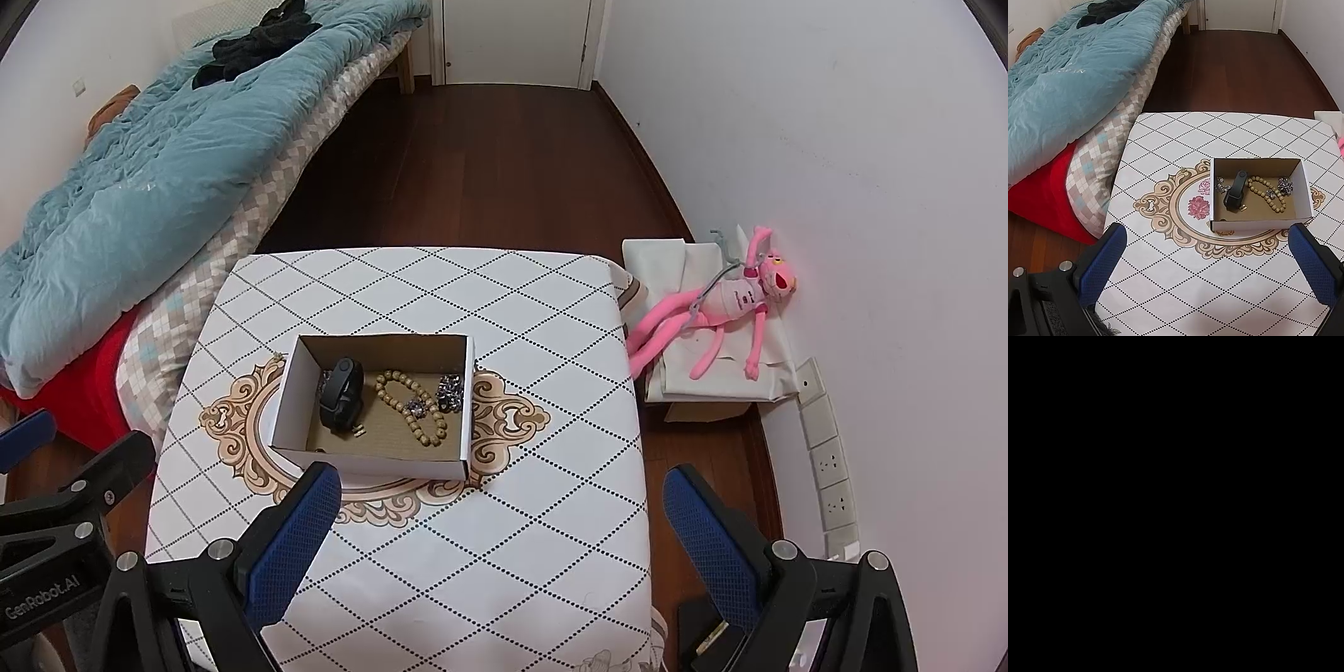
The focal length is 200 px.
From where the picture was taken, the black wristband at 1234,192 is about 0.331 metres away.
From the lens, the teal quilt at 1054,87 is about 0.409 metres away.
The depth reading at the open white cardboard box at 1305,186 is 0.291 metres.
